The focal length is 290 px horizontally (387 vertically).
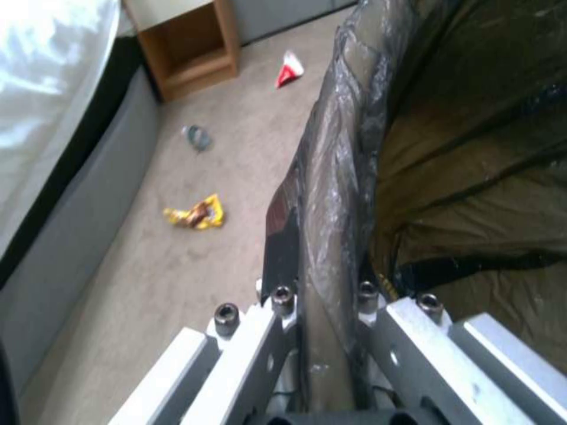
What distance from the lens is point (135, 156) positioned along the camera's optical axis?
1.036 meters

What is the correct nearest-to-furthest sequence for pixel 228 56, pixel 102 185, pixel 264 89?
pixel 102 185, pixel 264 89, pixel 228 56

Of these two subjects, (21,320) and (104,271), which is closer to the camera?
(21,320)

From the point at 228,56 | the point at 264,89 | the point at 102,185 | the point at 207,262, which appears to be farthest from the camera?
the point at 228,56

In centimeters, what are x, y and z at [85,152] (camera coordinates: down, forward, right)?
(-13.7, 84.7, -58.8)

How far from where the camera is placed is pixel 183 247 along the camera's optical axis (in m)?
0.802

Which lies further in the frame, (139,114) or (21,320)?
(139,114)

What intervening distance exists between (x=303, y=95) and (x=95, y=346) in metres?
0.905

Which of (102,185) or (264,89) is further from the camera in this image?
(264,89)

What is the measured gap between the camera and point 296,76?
1.229 m

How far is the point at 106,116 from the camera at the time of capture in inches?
37.22

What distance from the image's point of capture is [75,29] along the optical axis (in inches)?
32.07

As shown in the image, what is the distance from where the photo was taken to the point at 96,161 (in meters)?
0.860

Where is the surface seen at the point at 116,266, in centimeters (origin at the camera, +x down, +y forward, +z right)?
(11.3, 82.3, -47.9)

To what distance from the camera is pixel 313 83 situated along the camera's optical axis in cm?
116.3

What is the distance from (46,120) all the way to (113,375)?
1.603ft

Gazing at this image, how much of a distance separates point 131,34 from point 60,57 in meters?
0.440

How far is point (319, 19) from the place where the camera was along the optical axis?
61.44 inches

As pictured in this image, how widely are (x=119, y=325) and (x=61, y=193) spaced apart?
1.051ft

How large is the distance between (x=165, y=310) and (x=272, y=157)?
472 millimetres

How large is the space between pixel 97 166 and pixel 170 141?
1.086ft

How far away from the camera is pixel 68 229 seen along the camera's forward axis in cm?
76.8

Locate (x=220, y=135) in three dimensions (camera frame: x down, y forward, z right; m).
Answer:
(-0.226, 1.099, -0.241)
